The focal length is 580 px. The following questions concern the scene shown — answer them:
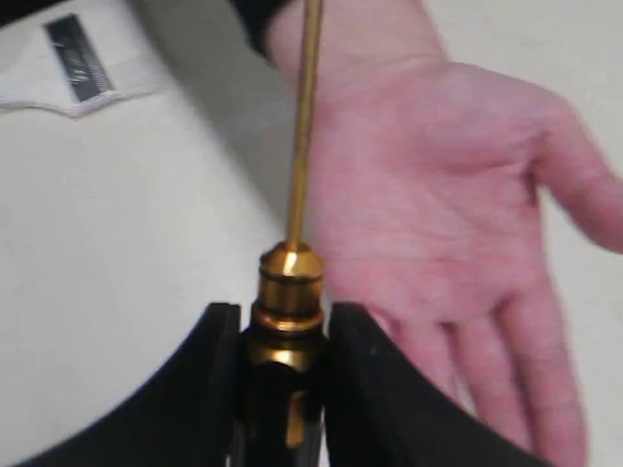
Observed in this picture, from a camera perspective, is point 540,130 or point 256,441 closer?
point 256,441

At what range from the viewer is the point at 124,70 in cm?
38.5

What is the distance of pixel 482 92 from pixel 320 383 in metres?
0.135

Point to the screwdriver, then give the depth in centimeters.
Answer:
[290,285], 10.3 centimeters

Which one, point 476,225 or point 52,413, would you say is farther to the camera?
point 52,413

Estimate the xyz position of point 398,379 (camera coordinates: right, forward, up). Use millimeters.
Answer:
(12, 83, -20)

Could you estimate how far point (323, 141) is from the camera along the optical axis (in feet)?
0.660

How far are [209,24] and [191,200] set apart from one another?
0.139 metres

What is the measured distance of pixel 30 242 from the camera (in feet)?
1.105

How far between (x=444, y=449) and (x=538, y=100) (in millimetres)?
147

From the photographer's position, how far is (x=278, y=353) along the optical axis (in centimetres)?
10.0

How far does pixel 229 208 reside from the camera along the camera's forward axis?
353 millimetres

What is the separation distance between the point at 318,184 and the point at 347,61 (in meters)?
0.044

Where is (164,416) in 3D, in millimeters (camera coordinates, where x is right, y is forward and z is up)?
(-19, 73, -23)

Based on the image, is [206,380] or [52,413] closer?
[206,380]

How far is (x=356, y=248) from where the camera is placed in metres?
0.195

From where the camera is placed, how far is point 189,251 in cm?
34.1

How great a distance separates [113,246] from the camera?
33.9 cm
